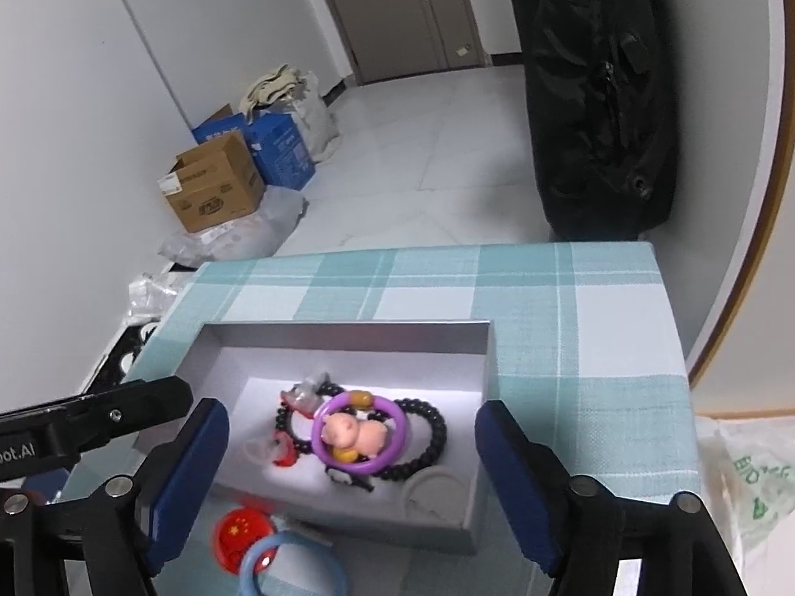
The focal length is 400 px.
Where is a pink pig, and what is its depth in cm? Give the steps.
Pixel: (342, 430)
Endpoints: (323, 427), (385, 442)
Apparent size = √((385 − 323)² + (442 − 427)²) = 64 px
Physical size ≈ 3.4 cm
Depth = focal length × physical size ÷ apparent size = 400 × 3.4 ÷ 64 = 21.2 cm
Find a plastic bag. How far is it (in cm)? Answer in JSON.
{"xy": [253, 237], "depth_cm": 110.7}
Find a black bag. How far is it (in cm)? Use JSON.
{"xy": [588, 2], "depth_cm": 21.5}
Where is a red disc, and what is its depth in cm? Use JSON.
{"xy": [242, 526], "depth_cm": 19.2}
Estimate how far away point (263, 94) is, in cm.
128.9
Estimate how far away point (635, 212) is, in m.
0.32
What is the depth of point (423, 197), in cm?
116.2
